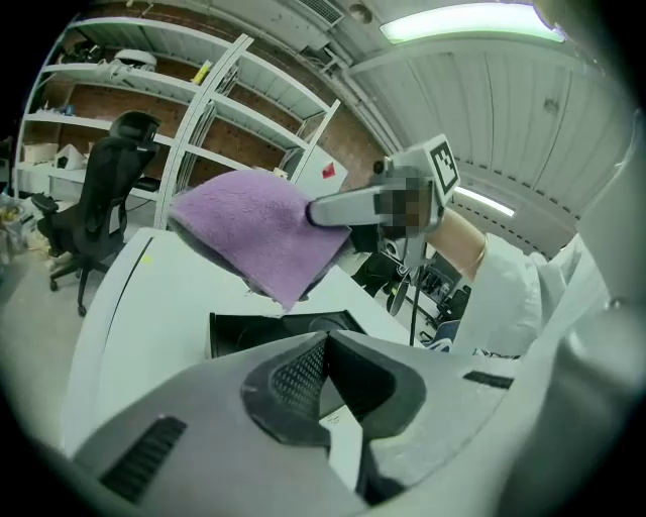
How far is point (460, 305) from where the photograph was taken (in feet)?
7.071

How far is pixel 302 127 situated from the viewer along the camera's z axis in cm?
160.9

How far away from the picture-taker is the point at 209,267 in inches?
12.75

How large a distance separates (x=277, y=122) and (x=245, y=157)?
0.585 m

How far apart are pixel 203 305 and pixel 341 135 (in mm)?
2702

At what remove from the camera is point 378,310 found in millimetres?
594

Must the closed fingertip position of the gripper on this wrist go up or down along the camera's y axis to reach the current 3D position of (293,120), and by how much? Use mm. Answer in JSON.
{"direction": "up", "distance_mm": 1795}

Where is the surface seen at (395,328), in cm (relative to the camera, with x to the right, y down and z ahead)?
(26.5, 27.6, 52.4)

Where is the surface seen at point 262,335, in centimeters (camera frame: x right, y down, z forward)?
(-8.0, 10.1, 17.5)

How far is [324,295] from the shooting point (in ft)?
1.658

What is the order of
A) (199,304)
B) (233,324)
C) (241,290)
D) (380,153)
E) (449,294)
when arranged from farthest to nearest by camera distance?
(449,294) → (380,153) → (241,290) → (199,304) → (233,324)

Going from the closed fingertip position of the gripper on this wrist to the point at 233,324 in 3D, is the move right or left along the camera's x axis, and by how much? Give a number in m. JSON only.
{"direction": "left", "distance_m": 0.120}

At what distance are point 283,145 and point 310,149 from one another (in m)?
0.584

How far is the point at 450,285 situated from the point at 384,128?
4097mm

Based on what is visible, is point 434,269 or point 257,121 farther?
point 434,269

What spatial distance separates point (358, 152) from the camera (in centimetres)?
233.5

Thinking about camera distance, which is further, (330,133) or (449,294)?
(449,294)

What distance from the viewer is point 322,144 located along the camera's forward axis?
1.964m

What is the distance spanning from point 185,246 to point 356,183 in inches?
113.42

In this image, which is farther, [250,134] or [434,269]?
[434,269]

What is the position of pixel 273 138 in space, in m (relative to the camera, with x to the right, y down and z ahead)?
(-0.604, -1.354, 1.453)

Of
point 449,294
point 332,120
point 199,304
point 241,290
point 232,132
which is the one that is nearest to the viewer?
point 199,304

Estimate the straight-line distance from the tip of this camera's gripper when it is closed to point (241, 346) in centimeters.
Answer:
11.9

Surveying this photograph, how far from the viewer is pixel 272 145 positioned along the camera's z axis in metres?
1.615

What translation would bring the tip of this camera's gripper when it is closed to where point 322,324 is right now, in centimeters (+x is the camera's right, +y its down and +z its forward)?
(-1.4, 6.5, 14.3)

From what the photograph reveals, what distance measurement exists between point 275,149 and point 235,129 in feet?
1.764

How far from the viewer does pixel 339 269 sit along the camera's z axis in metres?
0.802
